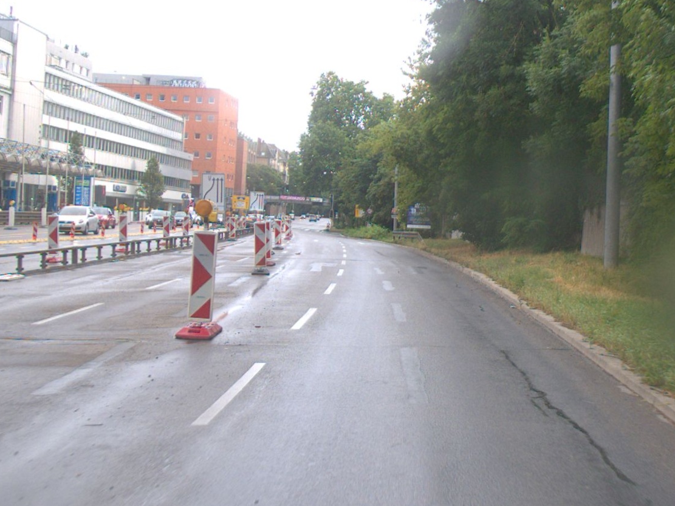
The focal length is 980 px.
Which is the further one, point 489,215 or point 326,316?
point 489,215

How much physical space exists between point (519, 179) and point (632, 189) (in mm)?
11051

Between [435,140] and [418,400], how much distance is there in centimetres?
3367

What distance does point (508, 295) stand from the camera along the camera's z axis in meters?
19.4

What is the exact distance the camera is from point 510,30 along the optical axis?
30895 millimetres

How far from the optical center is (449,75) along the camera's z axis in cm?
3470

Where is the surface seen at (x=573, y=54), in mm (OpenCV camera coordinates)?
(6881, -5517, 27985)

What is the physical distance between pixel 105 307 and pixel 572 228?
17952mm

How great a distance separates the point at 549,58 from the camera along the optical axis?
2762 centimetres

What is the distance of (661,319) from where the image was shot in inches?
503

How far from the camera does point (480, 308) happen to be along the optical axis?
17.3 metres

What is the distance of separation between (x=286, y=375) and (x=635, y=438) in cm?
387

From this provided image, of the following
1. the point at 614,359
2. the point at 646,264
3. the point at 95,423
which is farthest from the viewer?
the point at 646,264

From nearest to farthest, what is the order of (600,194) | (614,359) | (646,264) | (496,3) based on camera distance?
(614,359)
(646,264)
(600,194)
(496,3)

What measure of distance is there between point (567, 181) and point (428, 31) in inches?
399

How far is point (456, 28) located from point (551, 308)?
19.1 m

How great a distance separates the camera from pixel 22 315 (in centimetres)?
1541

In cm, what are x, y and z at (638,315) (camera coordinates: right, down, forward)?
(415, 83, 1324)

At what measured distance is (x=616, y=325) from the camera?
1219 centimetres

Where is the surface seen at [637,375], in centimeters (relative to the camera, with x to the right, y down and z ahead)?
(287, 112, 922)

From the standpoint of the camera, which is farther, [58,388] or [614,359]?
[614,359]

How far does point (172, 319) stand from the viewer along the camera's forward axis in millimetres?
14863
